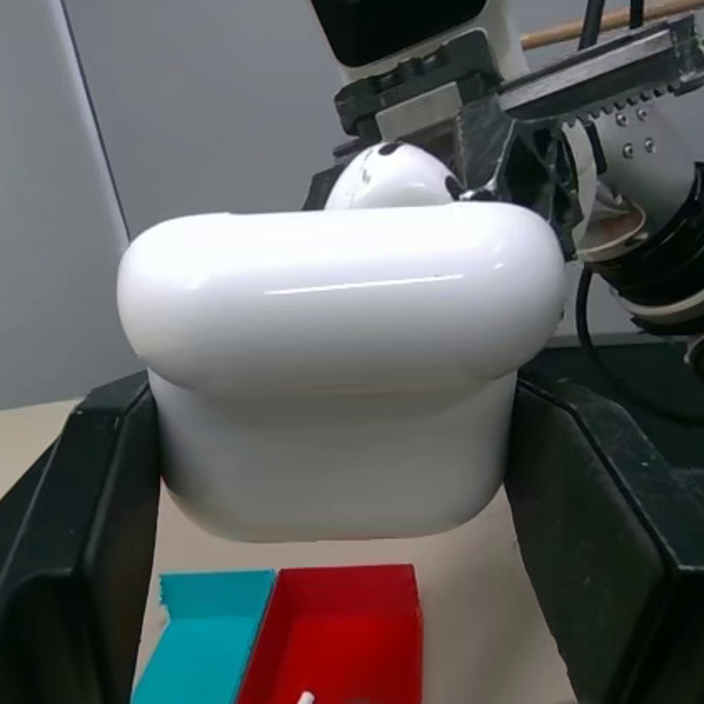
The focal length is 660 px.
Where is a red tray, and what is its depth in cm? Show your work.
Position in the image: (339, 638)
Endpoints: (257, 639), (421, 647)
Span in pixels = √((421 − 257)² + (647 − 639)²) = 164 px
Actual span ≈ 7.8 cm
Depth = focal length × actual span ÷ span in pixels = 660 × 7.8 ÷ 164 = 31.4 cm
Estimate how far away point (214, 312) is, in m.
0.07
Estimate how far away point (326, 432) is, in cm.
8.6
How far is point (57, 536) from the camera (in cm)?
6.4
